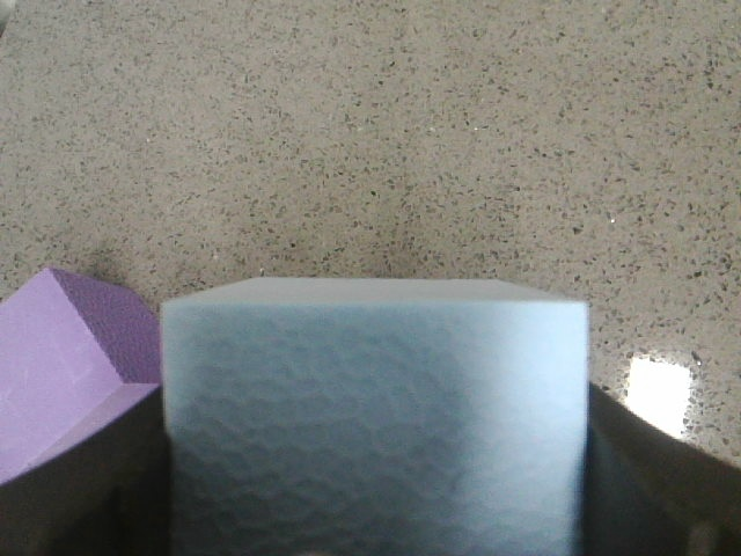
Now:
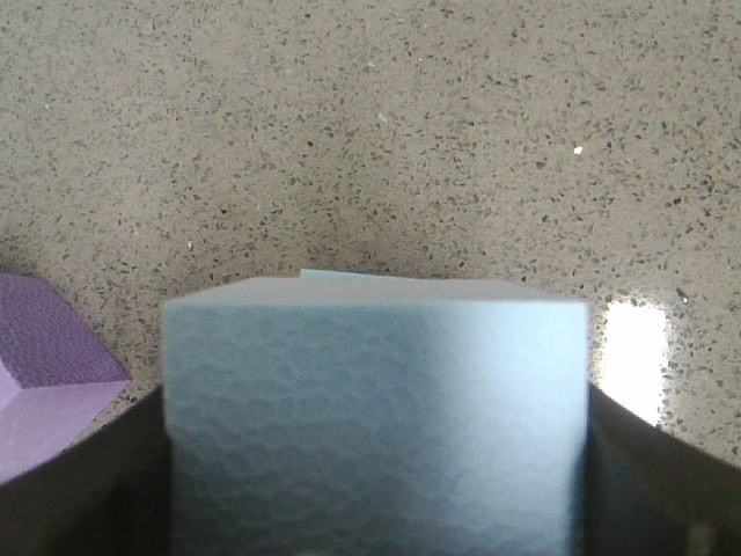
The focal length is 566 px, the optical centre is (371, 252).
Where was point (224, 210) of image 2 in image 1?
[293, 244]
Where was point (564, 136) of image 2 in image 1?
[600, 207]
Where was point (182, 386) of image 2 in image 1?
moved
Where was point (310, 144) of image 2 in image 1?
[373, 193]
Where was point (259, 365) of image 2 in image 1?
moved
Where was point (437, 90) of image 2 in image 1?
[488, 157]
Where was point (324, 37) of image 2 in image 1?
[393, 103]
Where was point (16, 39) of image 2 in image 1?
[126, 80]
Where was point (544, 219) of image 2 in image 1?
[577, 279]
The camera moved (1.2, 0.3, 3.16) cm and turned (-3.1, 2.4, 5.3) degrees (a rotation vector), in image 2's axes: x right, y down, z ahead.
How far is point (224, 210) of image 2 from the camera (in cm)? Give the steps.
Match in image 1: (293, 244)
Lens distortion: small
With the camera's turn undone = (293, 244) rotated by (3.1, -2.4, -5.3) degrees = (267, 222)
Disparity in x = 267 - 224 = 43 px
Pixels from centre = 267 - 371 = -104 px
Depth = (focal length * move right - pixels from centre * move ahead) / disparity = (566 * 1.2 - (-104) * 3.16) / 43 = (679.2 - (-328.64)) / 43 = 1007.84 / 43 = 23.4 cm
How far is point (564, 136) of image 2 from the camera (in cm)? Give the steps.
Match in image 1: (600, 207)
Lens distortion: small
With the camera's turn undone = (600, 207) rotated by (3.1, -2.4, -5.3) degrees = (568, 157)
Disparity in y = 157 - 136 = 21 px
Pixels from centre = 157 - 252 = -95 px
Depth = (focal length * move down - pixels from centre * move ahead) / disparity = (566 * 0.3 - (-95) * 3.16) / 21 = (169.8 - (-300.2)) / 21 = 470 / 21 = 22.4 cm
